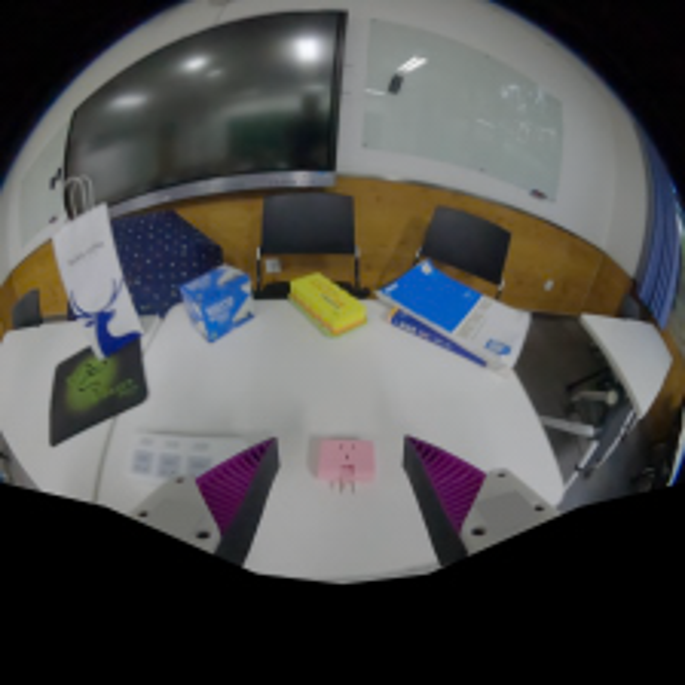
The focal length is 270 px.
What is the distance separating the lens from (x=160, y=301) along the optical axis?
35.48 inches

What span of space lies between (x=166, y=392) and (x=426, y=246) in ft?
4.166

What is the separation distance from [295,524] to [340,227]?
116.9 centimetres

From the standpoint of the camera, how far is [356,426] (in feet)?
1.144

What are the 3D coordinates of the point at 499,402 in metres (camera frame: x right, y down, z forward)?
(0.266, 0.103, 0.389)

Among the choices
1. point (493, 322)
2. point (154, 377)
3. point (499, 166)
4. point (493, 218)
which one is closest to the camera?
point (154, 377)

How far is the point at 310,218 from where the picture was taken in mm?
1123

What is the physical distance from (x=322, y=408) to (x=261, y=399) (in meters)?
0.090

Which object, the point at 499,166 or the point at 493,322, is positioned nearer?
the point at 493,322

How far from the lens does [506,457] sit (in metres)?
0.311

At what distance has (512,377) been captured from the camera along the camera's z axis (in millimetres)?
434

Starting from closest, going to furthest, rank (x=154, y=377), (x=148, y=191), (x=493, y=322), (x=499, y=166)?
(x=154, y=377), (x=493, y=322), (x=148, y=191), (x=499, y=166)

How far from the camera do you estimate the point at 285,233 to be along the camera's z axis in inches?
44.75

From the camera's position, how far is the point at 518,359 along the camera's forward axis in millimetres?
1674

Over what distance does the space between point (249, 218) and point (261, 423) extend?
52.20 inches

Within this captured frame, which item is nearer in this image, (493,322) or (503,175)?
(493,322)

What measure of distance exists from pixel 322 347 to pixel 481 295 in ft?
1.377

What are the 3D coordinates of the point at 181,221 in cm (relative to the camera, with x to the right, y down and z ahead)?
(-81.6, -60.7, 107.2)

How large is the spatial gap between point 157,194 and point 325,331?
4.432 feet

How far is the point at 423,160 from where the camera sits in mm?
1176

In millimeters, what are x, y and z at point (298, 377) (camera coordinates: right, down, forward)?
(-69, 55, 405)

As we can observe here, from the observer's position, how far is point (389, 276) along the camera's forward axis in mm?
1677

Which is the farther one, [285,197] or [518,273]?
[518,273]
